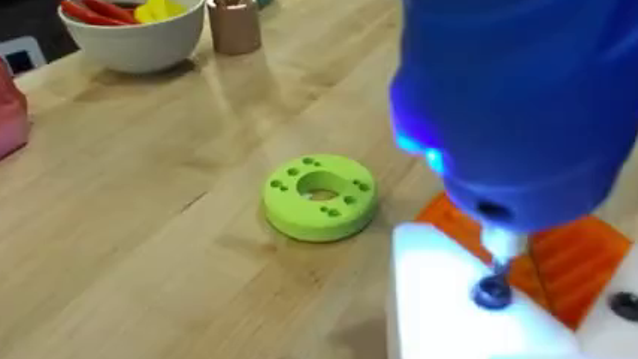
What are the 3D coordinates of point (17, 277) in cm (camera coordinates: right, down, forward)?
(-20.4, 6.6, 39.4)

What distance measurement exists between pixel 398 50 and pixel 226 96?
0.226 meters

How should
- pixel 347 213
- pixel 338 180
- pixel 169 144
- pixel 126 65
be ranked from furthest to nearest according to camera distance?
pixel 126 65, pixel 169 144, pixel 338 180, pixel 347 213

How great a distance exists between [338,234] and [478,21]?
0.312m

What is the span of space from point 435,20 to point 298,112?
459 mm

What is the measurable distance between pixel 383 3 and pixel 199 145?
42.2cm

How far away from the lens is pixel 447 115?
0.107 metres

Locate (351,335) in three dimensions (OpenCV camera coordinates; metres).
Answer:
(0.021, 0.096, 0.340)

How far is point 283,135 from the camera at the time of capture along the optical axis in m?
0.523

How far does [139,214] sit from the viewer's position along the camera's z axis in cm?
44.0

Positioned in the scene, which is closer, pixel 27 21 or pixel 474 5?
pixel 474 5

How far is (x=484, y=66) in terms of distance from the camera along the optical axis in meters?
0.096

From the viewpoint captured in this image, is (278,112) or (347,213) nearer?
(347,213)

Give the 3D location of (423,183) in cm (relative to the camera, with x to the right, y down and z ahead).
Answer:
(8.9, 0.3, 45.6)

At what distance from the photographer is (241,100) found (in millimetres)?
578

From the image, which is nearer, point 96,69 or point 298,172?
point 298,172

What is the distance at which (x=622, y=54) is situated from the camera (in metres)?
0.089

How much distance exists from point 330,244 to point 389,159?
0.119 metres

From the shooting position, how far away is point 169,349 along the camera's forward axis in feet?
1.116

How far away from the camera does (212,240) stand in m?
0.413

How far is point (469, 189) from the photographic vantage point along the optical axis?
12.0cm

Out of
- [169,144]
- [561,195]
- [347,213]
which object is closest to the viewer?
[561,195]

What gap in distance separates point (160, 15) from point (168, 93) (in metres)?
0.098
